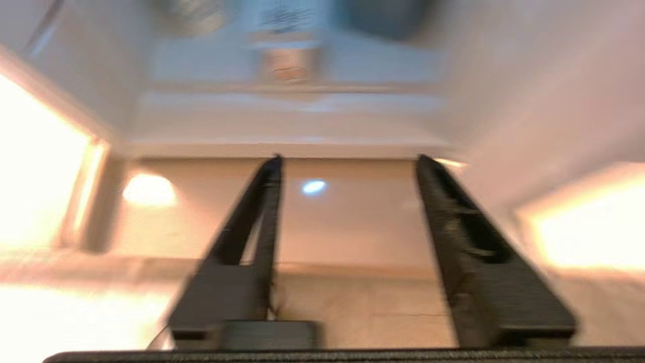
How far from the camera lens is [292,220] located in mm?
339

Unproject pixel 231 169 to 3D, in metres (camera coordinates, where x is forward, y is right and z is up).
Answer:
(0.357, -0.101, 0.015)

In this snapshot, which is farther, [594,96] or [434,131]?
[434,131]

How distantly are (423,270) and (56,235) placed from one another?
15.05 inches

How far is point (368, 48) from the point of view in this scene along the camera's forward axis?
0.333m

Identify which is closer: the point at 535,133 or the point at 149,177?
the point at 535,133

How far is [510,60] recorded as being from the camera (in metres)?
0.211

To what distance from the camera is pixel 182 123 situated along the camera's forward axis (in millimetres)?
322

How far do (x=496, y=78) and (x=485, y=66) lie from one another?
0.019 m

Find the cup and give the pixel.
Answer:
[286,65]

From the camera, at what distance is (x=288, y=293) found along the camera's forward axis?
322 millimetres

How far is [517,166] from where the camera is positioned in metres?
0.225

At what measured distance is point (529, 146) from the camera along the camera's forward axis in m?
0.207

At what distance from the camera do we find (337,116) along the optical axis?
316mm

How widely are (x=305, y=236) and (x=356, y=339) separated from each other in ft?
0.359

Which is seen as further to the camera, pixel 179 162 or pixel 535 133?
pixel 179 162

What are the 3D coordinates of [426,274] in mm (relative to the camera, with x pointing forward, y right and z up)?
(320, 100, -89)

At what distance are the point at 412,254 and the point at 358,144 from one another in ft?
0.400
